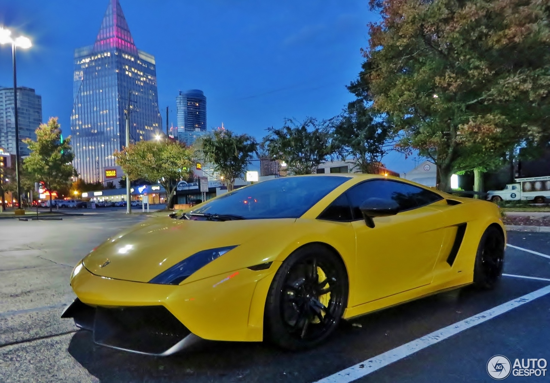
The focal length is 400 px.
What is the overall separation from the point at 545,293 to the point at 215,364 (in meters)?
3.42

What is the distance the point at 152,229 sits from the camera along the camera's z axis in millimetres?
3061

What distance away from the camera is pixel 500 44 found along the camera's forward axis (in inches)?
447

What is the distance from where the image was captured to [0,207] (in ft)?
123

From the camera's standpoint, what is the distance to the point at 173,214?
12.3 feet

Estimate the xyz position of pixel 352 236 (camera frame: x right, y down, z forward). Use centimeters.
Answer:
(56, 32, 287)

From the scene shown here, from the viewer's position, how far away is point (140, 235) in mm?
2959

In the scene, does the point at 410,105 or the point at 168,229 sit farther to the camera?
the point at 410,105

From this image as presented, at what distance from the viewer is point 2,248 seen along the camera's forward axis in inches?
337

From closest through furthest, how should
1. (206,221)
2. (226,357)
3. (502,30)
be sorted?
(226,357)
(206,221)
(502,30)

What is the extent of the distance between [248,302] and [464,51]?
40.5 feet

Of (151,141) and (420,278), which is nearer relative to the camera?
(420,278)

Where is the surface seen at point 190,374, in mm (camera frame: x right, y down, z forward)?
(-486, 1061, 2297)

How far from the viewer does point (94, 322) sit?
238cm

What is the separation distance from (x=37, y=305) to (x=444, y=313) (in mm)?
3818

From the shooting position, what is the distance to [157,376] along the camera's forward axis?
2.28 m

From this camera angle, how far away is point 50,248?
839 centimetres

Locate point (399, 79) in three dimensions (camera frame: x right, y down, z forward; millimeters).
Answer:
(4378, -3941, 13914)

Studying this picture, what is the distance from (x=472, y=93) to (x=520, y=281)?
10.3 metres

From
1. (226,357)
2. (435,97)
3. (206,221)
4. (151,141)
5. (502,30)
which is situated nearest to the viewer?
(226,357)

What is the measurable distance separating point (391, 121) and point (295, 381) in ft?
55.1

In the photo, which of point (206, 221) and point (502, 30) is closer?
point (206, 221)

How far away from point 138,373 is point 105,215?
27.8 metres
